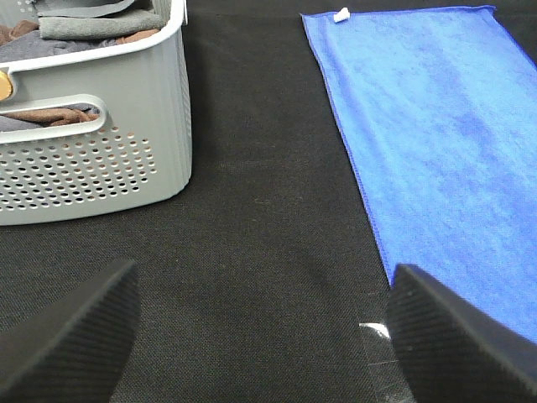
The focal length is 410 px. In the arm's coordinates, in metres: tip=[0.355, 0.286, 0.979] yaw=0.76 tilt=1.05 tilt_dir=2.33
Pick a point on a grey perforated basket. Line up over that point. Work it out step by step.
Grey perforated basket: pixel (93, 160)
Where the gripper would land: below the picture
Gap right in the picture ~ -0.146 m
Gap up in the picture ~ 0.192 m
Picture right, in the arm's axes = (cos(yaw), sin(yaw)) = (cos(0.76), sin(0.76)) = (0.725, 0.689)
Picture up, in the arm's axes = (-sin(yaw), cos(yaw)) = (-0.689, 0.725)
Move = gap right * picture right + gap up * picture up = -0.146 * (0.725, 0.689) + 0.192 * (-0.689, 0.725) = (-0.238, 0.039) m
New position = tip + move = (0.355, 0.286) + (-0.238, 0.039) = (0.117, 0.325) m
Length of the move = sqrt((-0.238)**2 + 0.039**2) = 0.241 m
Lined up to begin with (within 0.02 m)? 0.241 >= 0.02, so no
